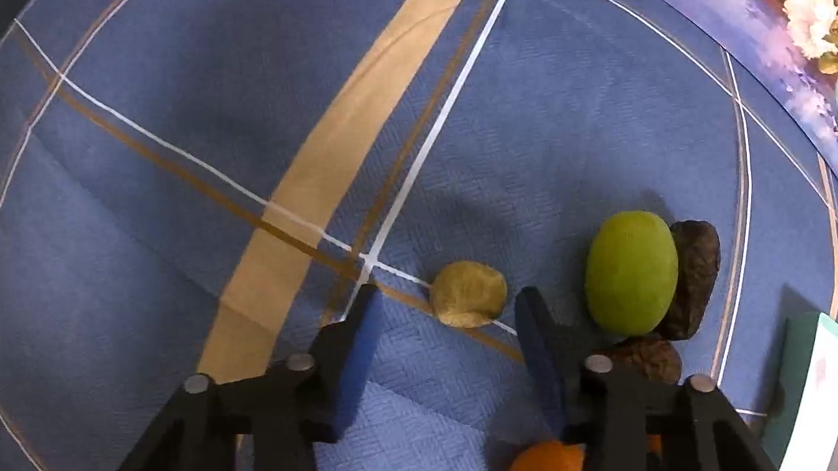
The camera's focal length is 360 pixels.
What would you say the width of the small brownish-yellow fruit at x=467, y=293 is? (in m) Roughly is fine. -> 0.03 meters
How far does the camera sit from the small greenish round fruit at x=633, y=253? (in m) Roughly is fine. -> 0.12 meters
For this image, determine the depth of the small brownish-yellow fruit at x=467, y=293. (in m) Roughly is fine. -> 0.12 meters
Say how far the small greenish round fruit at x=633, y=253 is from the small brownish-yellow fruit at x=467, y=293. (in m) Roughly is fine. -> 0.06 meters
